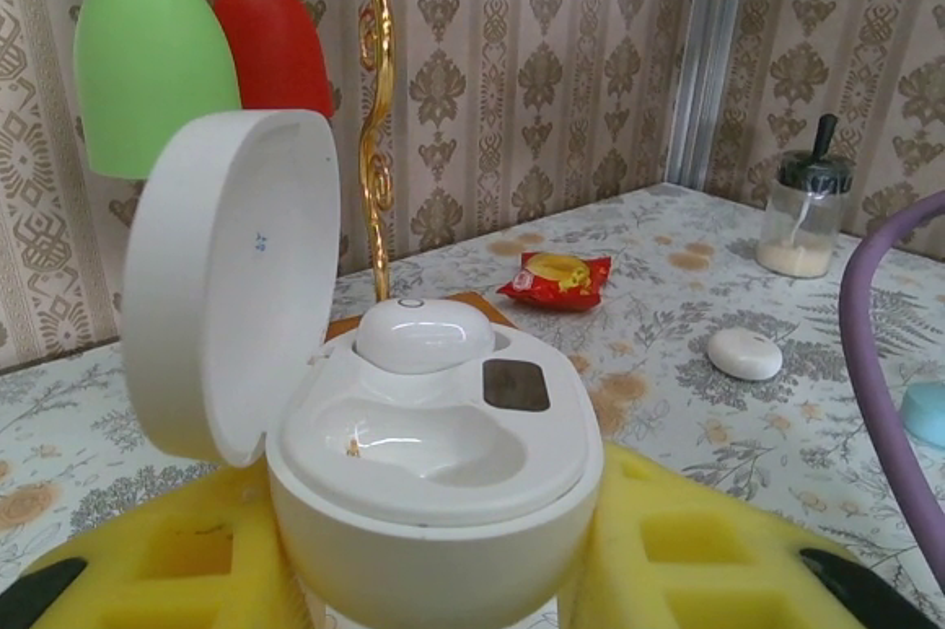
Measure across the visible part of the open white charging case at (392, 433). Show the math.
Actual size ≈ 5.8 cm
Endpoints: (145, 189), (555, 593)
Size in pixels = √((555 - 145)² + (593 - 189)²) = 576 px
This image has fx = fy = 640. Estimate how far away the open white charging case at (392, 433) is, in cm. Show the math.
Depth = focal length × actual size / size in pixels = 640 × 5.8 / 576 = 6.4 cm
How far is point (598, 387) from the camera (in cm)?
44.2
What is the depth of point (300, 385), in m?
0.081
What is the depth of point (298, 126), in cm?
8.5
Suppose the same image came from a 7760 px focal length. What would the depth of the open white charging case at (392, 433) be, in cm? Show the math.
Depth = focal length × actual size / size in pixels = 7760 × 5.8 / 576 = 78.1 cm
